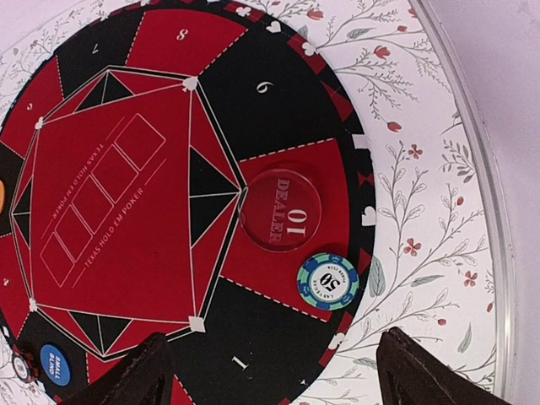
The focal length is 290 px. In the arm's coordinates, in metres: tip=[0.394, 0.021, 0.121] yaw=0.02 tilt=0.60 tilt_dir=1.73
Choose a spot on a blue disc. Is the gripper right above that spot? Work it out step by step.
Blue disc: pixel (55, 364)
Going straight down, the gripper lands at: (288, 294)
Offset right in the image ≈ -0.246 m
Offset up in the image ≈ -0.098 m
Image right, in the arm's axes = (cos(yaw), sin(yaw)) = (cos(0.02), sin(0.02)) = (1.000, 0.020)
Image up, in the arm's axes = (-sin(yaw), cos(yaw)) = (-0.020, 1.000)
Move = offset right × image right + offset up × image up = -0.246 × (1.000, 0.020) + (-0.098) × (-0.020, 1.000) = (-0.244, -0.103) m
New position = tip + move = (0.394, 0.021) + (-0.244, -0.103) = (0.150, -0.082) m
Length of the move = √((-0.244)² + (-0.103)²) = 0.265 m
Lined up (within 0.02 m)? 0.265 ≥ 0.02, so no
